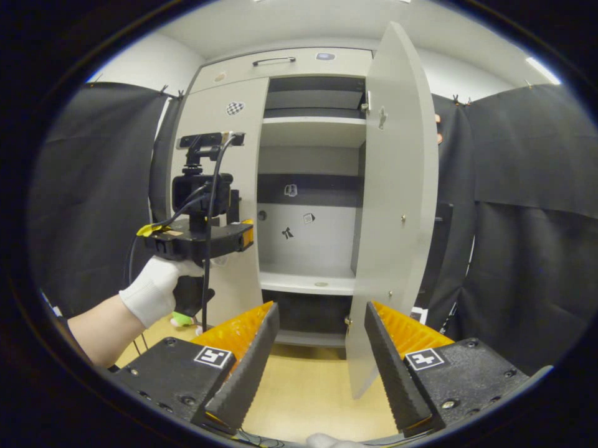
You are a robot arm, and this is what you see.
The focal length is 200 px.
Query: Is the surface at (x=197, y=185) more in the foreground than the surface at (x=266, y=107)? Return a boolean.
Result: True
Query: Given the surface at (x=255, y=161) and the inner back panel at pixel (x=302, y=231), return the one farther from the camera.
Result: inner back panel at pixel (x=302, y=231)
Query: If you measured straight from the surface at (x=307, y=369) to the inner back panel at pixel (x=302, y=231) with a ruler, what would you get? [cm] Leave out the unit.
Result: 59.4
Query: Estimate the distance between the camera and the surface at (x=308, y=367). [cm] Leave out the unit.
Result: 52.1
